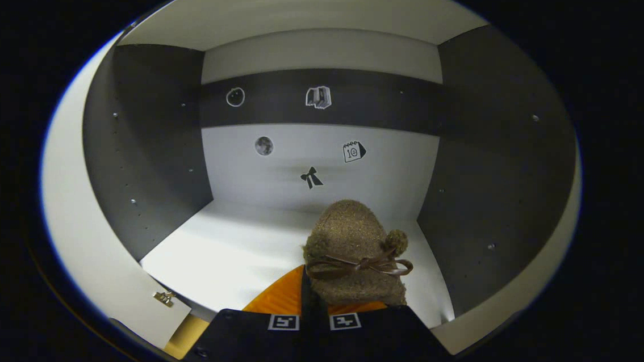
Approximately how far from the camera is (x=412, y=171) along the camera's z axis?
1.067ft

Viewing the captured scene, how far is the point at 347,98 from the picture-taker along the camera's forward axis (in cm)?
28.6

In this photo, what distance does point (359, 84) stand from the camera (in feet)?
0.896

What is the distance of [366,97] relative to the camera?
0.282 metres

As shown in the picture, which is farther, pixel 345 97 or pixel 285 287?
pixel 345 97

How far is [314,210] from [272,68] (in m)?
0.343

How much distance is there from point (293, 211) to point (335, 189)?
110mm

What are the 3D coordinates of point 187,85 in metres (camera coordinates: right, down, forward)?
(-0.275, -0.228, 0.243)

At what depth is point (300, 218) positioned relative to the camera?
36.3 centimetres

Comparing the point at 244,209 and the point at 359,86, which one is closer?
the point at 359,86

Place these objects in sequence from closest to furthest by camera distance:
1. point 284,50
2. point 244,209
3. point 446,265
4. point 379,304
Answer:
point 379,304 → point 446,265 → point 284,50 → point 244,209

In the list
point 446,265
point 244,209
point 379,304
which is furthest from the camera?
point 244,209

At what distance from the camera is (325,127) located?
0.312 metres

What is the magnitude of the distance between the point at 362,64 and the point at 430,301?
44.2 cm

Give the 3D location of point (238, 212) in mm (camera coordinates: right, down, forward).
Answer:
(-185, 79, 365)

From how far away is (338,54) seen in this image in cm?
25.1

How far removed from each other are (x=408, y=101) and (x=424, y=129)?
0.067 m

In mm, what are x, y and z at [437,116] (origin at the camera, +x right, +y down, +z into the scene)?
(225, -142, 276)

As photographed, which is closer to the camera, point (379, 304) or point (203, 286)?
point (379, 304)

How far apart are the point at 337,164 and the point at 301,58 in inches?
9.66

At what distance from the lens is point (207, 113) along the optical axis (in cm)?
31.3

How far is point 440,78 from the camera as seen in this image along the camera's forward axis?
0.781ft

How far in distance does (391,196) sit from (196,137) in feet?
1.460
